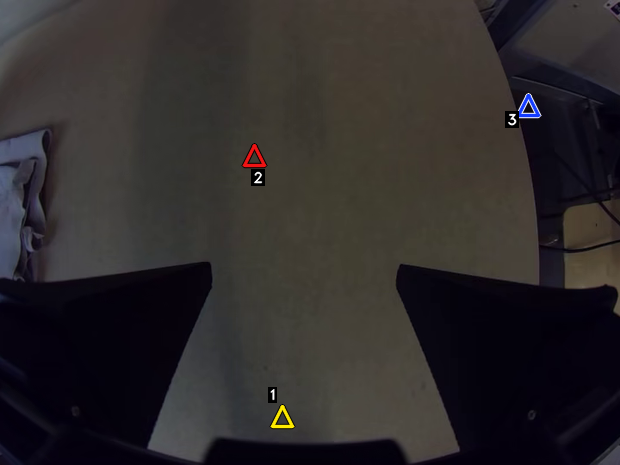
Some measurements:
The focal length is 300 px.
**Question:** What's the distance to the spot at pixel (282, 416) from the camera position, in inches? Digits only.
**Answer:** 9.1

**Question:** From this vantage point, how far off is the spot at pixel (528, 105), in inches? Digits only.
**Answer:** 45.6

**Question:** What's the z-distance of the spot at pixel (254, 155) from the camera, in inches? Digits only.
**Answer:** 9.4

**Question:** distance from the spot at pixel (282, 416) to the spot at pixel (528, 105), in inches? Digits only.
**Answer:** 67.8

